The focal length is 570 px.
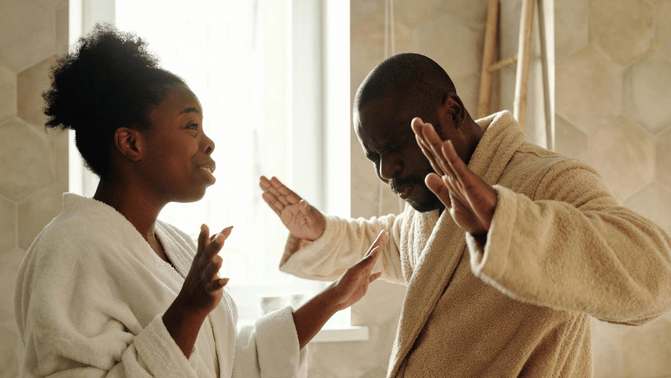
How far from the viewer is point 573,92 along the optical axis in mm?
1508

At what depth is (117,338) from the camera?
81 cm

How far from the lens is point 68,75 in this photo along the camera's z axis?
966mm

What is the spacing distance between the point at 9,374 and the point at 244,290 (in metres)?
0.71

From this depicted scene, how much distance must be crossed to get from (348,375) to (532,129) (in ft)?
2.99

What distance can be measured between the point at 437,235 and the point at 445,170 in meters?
0.42

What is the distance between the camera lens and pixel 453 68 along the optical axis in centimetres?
181

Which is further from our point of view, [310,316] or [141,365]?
[310,316]

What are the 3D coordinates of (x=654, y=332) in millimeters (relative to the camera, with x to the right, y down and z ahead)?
(858, 385, 1522)

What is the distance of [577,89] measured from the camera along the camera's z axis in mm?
1508

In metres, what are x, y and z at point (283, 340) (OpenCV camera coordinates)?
(-0.10, 0.30, 1.14)

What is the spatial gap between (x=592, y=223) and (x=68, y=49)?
1391 millimetres

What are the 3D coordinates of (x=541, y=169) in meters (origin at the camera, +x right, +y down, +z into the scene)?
(0.34, -0.03, 0.93)

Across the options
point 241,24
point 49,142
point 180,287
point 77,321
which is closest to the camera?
point 77,321

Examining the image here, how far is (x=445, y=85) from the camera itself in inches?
42.9

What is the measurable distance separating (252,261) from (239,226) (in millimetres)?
130

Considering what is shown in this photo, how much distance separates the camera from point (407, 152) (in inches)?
41.2

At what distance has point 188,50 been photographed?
6.24ft

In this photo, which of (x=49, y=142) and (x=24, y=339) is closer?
(x=24, y=339)

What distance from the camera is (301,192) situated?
1.97 m

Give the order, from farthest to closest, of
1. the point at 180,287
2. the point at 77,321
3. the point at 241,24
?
1. the point at 241,24
2. the point at 180,287
3. the point at 77,321

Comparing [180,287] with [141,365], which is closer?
[141,365]

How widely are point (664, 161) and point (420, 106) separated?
88cm
